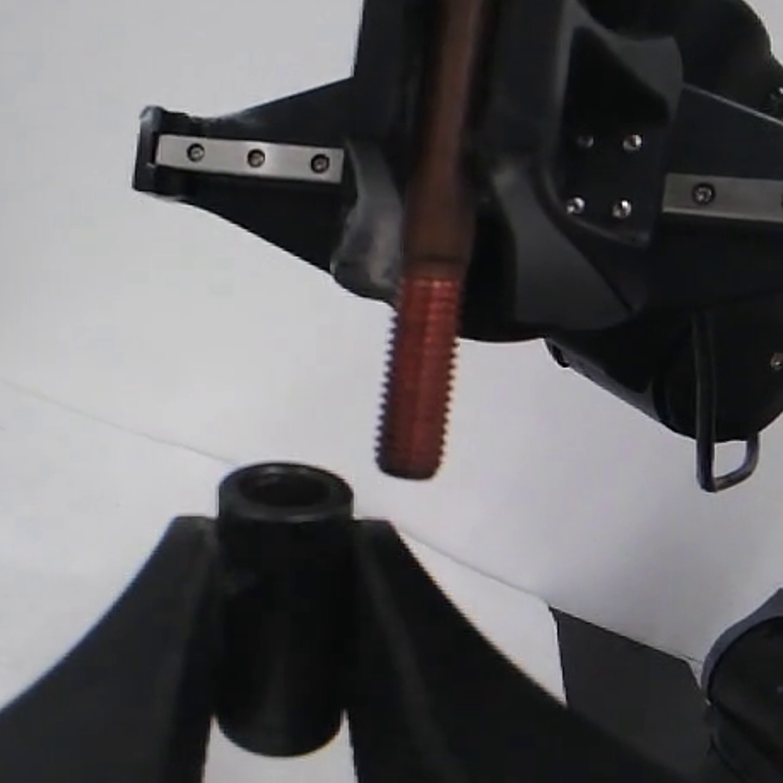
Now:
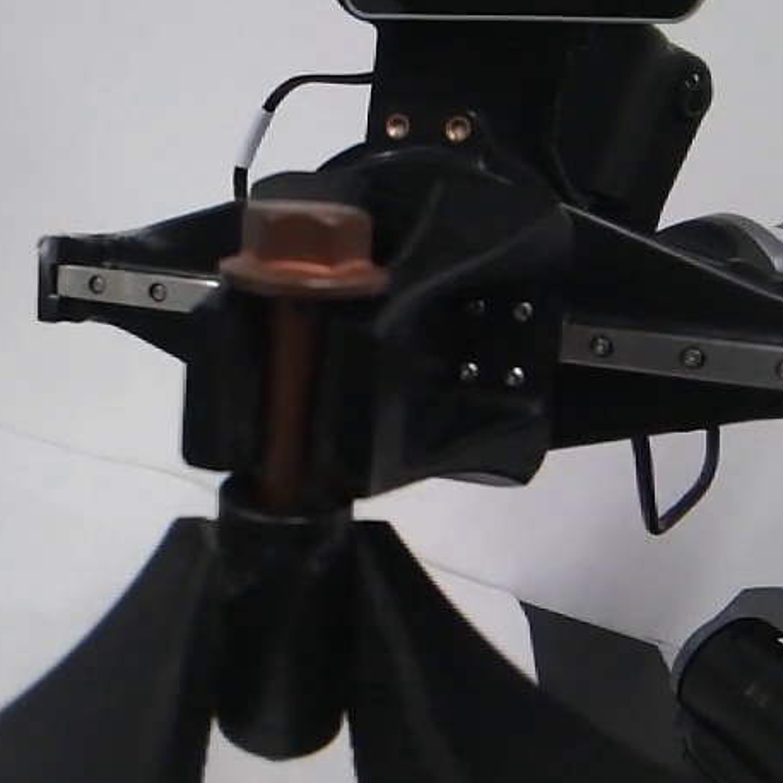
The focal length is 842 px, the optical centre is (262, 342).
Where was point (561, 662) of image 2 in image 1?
[590, 673]
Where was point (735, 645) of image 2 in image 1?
[770, 643]
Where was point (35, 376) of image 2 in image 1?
[80, 349]
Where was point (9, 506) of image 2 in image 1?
[48, 471]
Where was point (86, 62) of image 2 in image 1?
[152, 41]
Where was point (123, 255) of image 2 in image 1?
moved
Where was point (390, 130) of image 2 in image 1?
moved
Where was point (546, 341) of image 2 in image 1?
moved
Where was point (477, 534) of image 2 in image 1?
[510, 534]
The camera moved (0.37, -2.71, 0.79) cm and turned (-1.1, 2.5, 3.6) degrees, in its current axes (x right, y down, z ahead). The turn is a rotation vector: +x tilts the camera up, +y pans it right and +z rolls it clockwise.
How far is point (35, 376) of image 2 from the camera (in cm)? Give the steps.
Same point in image 1: (80, 349)
Lens distortion: small
With the camera's turn undone = (80, 349) rotated by (1.1, -2.5, -3.6) degrees = (41, 346)
Parallax in y = 346 − 376 = -30 px
Pixels from centre = 346 − 342 = 4 px
Depth = (focal length × move down − pixels from centre × move ahead) ÷ parallax = (842 × (-2.71) − 4 × 0.79) ÷ (-30) = (-2281.82 − 3.16) ÷ (-30) = -2284.98 ÷ (-30) = 76.2 cm
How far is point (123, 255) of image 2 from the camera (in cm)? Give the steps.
Same point in image 1: it moved, so can't triangulate
Depth ≈ 18.3 cm
